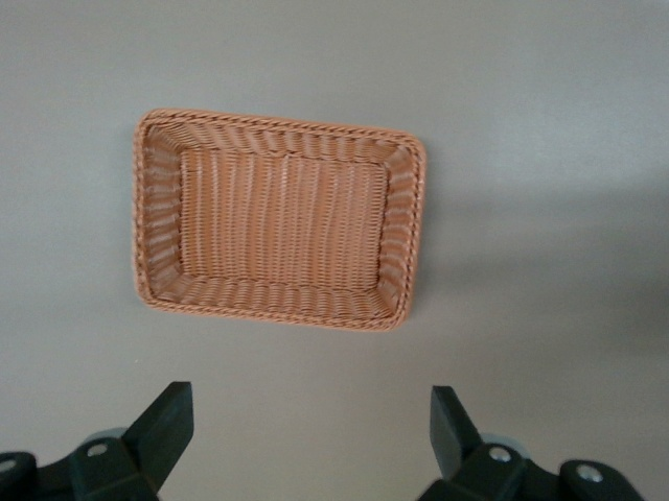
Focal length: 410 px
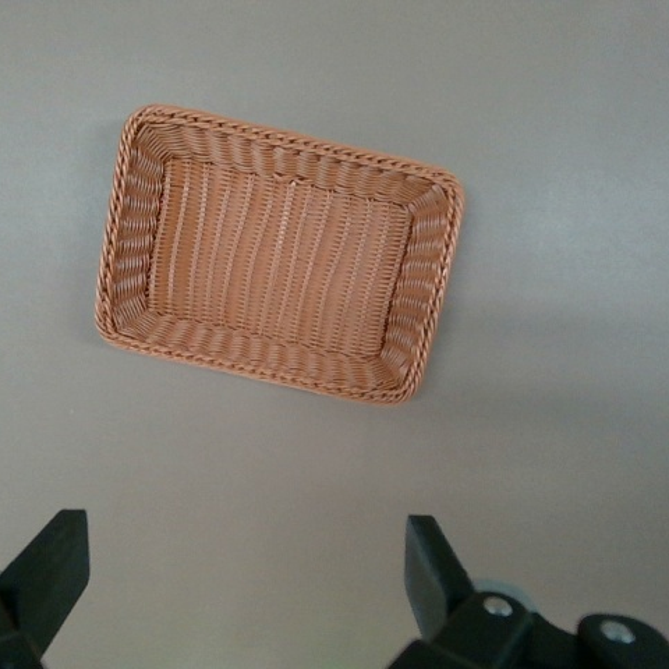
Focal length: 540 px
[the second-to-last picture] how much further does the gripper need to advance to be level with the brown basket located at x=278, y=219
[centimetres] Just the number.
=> 39.0
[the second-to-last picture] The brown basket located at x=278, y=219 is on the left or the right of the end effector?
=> left
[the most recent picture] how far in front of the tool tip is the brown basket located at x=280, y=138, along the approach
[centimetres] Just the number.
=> 38.6
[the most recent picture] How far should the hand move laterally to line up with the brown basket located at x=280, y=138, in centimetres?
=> 0.9 right
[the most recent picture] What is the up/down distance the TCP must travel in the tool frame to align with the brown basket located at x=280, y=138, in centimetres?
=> 22.7 up
